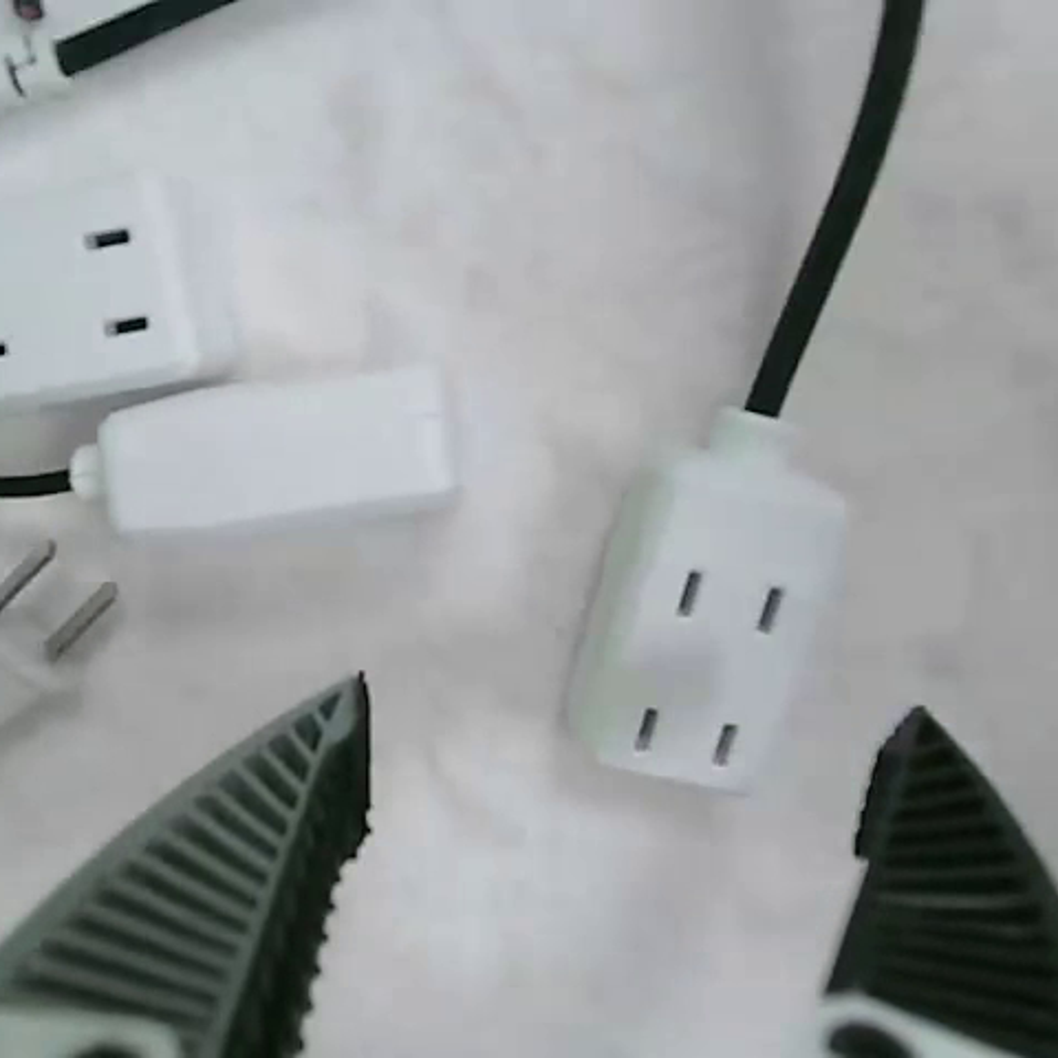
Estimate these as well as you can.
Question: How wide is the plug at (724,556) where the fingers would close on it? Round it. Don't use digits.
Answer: Three centimetres.

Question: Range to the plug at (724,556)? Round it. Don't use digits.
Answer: Fifteen centimetres.

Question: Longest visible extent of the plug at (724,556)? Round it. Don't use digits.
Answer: Six centimetres.

